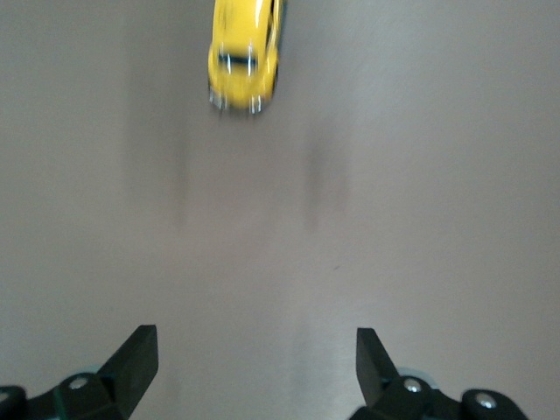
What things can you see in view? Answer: A yellow toy car on a plain greyish surface, and the two black fingers of the gripper.
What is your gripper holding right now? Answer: Nothing
Please say whether the car located at (244, 55) lies to the right of the robot's hand. Return a boolean. Answer: false
vertical offset of the car located at (244, 55) from the tool axis in the gripper's own frame in centimeters? Round it. Number only. Positive means down. Answer: -15
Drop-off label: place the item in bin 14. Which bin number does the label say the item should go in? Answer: The label says the item should go in bin 14.
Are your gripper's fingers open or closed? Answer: Open, spread wide apart
